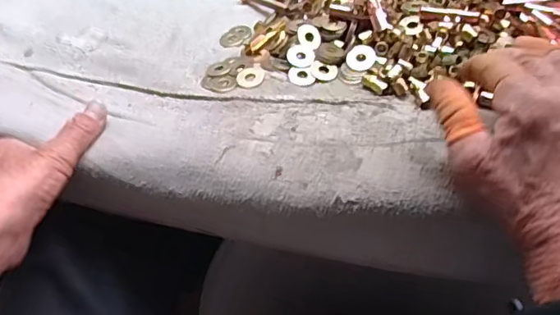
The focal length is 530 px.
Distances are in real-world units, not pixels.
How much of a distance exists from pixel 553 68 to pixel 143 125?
0.888 feet

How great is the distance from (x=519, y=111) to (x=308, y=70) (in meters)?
0.18

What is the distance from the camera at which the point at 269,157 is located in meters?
0.36

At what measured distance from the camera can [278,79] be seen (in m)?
0.41

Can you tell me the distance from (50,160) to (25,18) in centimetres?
23.8

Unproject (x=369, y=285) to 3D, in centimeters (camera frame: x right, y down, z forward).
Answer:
(11.8, 17.1, 71.0)

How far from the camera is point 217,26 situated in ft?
1.59

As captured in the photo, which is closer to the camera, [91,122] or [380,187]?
[380,187]

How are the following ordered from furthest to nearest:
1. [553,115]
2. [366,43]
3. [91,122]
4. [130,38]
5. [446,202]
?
[130,38] → [366,43] → [91,122] → [446,202] → [553,115]

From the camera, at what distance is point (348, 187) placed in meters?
0.34

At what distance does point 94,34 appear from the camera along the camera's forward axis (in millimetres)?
482

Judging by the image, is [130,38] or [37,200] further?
[130,38]

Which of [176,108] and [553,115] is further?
[176,108]

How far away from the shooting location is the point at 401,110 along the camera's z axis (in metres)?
0.38

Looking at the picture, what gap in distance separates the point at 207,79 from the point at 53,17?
0.630 ft

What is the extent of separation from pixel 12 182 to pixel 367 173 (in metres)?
0.22

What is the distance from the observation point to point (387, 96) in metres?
0.39

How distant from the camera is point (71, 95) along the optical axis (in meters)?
0.42

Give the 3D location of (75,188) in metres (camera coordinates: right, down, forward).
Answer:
(-0.164, 0.025, 0.426)

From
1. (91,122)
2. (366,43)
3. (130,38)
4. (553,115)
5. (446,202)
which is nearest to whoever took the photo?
(553,115)

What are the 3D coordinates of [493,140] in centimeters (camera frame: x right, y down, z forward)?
(11.4, -0.9, 28.4)

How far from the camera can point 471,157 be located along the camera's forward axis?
0.940 feet

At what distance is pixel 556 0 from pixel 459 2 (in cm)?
7.2
